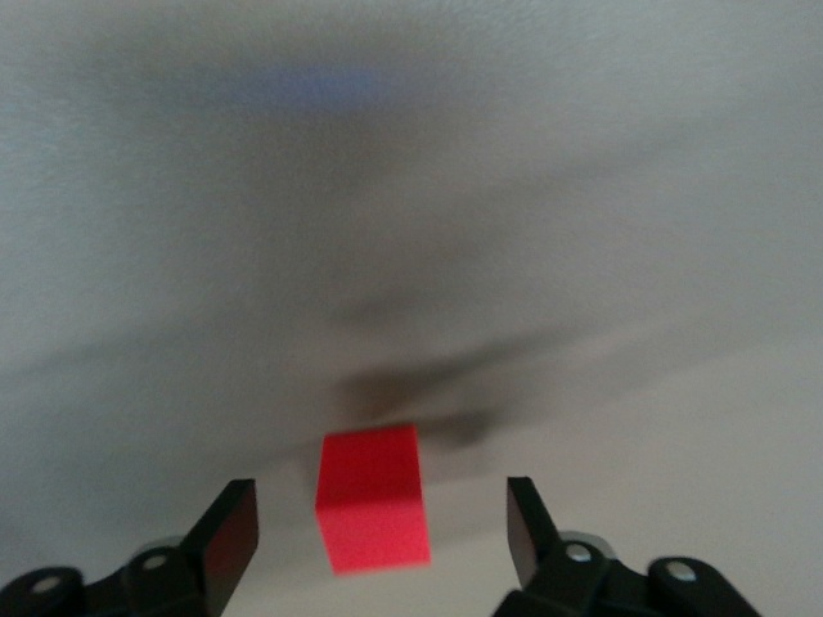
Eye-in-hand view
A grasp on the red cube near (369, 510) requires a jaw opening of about 35 mm.
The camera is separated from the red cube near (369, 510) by 159 mm.
